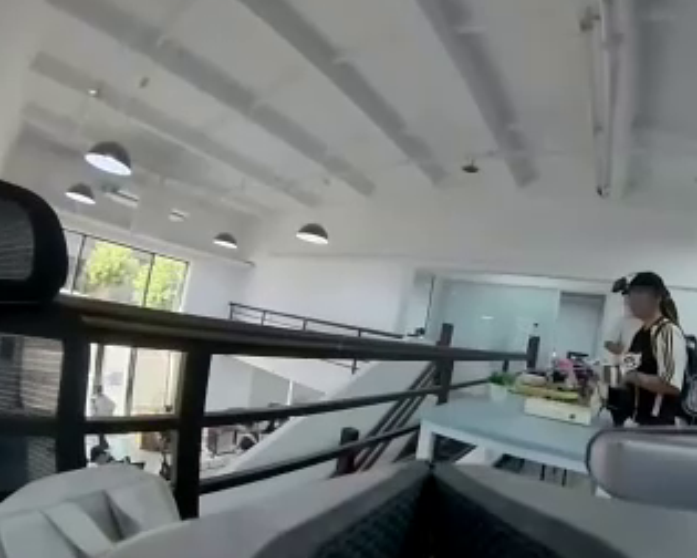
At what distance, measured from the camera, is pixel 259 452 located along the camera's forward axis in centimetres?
272.4

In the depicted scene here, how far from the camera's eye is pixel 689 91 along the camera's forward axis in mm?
1979

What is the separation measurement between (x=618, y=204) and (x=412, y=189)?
3570mm

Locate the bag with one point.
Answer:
[63,539]

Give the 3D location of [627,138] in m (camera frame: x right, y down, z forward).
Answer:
(2.947, -1.632, 2.730)

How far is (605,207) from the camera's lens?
13.210 ft

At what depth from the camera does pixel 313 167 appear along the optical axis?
5.719 m

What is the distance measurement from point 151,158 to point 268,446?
536.6cm

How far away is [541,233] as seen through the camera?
4.565m

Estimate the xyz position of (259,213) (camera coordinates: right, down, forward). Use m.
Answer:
(-1.906, -1.393, 7.227)

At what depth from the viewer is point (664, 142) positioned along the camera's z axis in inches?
107.56

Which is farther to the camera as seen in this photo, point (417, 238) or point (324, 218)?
point (324, 218)

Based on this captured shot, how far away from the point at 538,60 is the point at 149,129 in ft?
17.076

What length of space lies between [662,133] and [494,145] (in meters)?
2.161

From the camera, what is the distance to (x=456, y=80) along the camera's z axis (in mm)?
3353

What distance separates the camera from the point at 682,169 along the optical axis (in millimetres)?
2947

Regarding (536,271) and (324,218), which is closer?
(536,271)

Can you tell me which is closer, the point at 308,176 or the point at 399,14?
the point at 399,14
